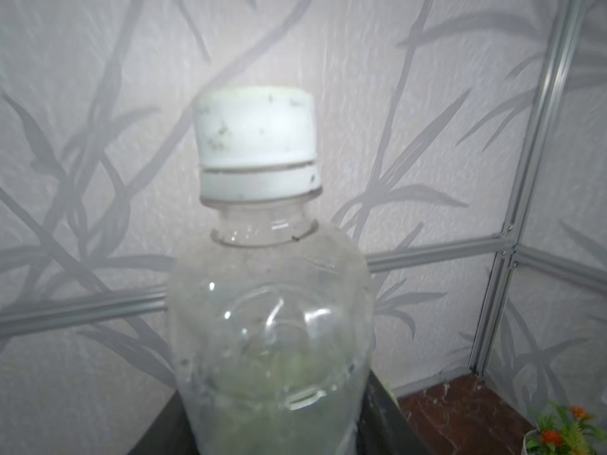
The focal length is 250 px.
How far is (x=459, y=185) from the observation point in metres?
0.63

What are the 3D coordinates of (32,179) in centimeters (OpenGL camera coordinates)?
(-38.6, 6.4, -32.9)

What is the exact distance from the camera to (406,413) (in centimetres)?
66.8

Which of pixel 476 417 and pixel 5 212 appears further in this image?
pixel 476 417

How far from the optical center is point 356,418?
0.08m

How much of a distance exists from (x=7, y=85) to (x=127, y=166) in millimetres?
157

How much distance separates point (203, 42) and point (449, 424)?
0.90 m

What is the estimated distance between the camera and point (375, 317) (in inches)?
25.89

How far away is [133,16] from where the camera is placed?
32.4 centimetres

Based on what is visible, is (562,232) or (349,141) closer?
(349,141)

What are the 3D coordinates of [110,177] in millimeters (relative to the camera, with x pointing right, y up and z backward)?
(-295, 72, -365)

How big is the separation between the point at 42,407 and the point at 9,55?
1.730ft

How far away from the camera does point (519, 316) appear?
73.0cm

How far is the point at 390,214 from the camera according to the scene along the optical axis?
1.911ft

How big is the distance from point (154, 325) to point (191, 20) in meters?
0.47

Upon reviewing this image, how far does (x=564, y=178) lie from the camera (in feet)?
2.03

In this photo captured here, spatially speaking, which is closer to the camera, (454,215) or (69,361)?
(69,361)
